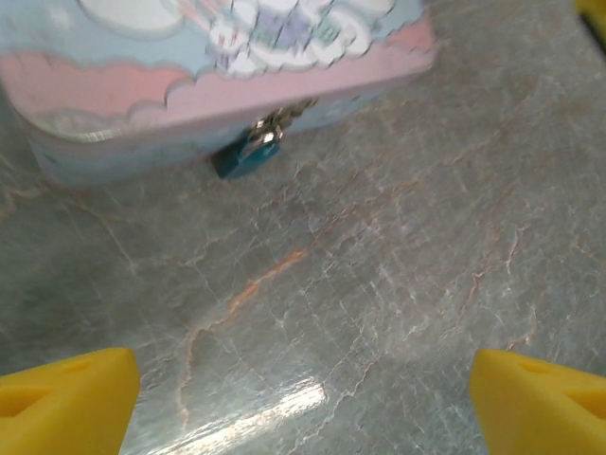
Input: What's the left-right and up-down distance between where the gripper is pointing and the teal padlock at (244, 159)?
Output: left 27 mm; up 26 mm
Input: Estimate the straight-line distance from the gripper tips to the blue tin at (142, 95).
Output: around 86 mm
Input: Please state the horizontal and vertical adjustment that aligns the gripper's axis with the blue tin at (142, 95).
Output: left 46 mm; up 60 mm
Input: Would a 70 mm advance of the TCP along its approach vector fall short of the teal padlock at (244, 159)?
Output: yep
